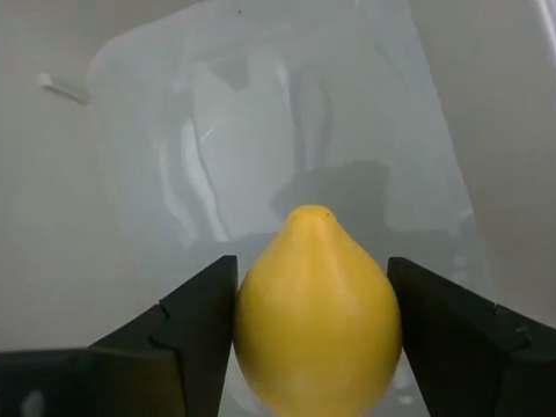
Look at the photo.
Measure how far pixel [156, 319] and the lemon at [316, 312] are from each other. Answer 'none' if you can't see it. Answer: 0.033 m.
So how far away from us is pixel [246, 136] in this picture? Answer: 0.119 m.
